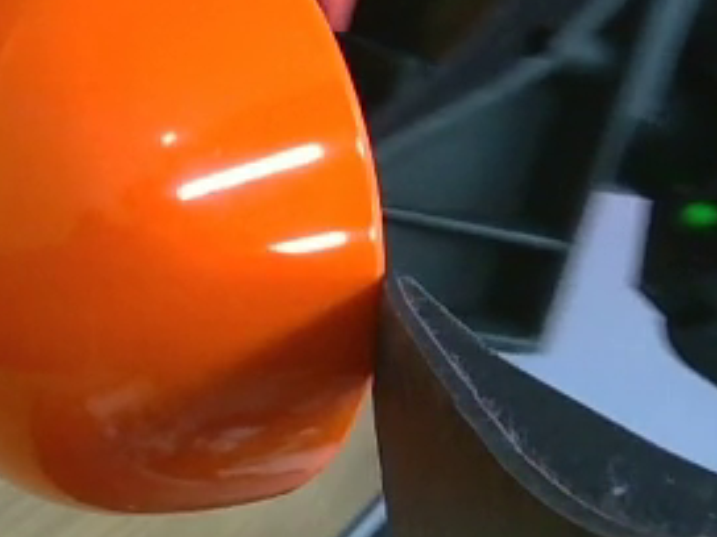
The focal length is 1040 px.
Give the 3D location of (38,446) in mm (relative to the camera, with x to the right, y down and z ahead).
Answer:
(-43, 24, 138)

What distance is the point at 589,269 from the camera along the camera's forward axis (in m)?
0.841

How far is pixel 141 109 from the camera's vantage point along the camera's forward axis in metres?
0.126

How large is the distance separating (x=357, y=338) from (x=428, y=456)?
3.2 cm

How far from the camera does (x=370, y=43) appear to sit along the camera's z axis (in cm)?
26.9

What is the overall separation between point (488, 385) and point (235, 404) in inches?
1.72

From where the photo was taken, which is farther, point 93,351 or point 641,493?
point 93,351

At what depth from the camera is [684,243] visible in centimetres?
31.7

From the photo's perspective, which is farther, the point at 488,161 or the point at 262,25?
the point at 488,161

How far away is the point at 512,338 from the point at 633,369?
652mm

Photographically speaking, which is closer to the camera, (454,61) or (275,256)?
(275,256)

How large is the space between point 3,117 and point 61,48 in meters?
0.012

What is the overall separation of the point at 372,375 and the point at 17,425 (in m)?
0.048

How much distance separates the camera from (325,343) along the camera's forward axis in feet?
0.454

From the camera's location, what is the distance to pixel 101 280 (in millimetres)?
126

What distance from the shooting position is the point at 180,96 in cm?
12.7

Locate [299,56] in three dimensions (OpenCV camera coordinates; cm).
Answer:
(-0.8, -2.8, 13.4)

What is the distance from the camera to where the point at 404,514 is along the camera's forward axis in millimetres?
126

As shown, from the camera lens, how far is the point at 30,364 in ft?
0.427

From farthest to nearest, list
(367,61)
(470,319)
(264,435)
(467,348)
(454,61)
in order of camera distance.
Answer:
(367,61) → (470,319) → (454,61) → (264,435) → (467,348)

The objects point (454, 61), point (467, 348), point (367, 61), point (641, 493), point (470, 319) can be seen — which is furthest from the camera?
point (367, 61)

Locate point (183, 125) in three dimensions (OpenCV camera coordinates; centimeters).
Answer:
(-2.2, -1.8, 12.6)

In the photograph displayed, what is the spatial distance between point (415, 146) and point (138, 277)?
88 millimetres
